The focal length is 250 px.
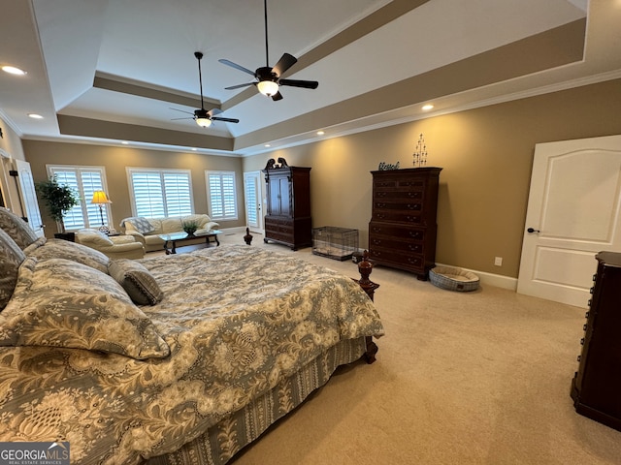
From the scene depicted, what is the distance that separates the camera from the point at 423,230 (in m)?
3.94

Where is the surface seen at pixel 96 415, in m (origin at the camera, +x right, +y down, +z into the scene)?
(-0.82, 0.70, 0.96)

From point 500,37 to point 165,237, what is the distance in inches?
262

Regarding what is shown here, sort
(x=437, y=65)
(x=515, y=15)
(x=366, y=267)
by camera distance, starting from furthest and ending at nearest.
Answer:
(x=437, y=65) > (x=515, y=15) > (x=366, y=267)

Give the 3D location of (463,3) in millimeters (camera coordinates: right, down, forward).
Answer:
(1620, -2433, 2650)

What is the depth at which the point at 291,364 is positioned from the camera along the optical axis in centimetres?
157

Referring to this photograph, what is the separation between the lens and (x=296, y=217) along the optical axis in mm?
6184

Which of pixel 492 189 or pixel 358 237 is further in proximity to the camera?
pixel 358 237

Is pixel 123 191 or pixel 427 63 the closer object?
pixel 427 63

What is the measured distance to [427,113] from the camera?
13.6 feet

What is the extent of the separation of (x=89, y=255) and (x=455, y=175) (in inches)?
183

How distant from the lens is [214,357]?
1.27m

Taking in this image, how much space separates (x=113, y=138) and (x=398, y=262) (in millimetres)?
6949

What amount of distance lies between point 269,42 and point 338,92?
1.40 meters

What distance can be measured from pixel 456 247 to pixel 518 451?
3.08m

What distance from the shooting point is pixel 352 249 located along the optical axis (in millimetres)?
5652

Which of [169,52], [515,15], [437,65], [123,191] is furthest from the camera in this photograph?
[123,191]

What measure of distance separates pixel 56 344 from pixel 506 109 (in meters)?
4.88

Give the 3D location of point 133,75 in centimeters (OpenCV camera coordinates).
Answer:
(-346, -308, 488)

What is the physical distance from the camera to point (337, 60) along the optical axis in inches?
153

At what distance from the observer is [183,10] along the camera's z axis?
3045mm

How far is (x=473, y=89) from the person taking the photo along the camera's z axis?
10.4ft

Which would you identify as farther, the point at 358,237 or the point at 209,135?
the point at 209,135
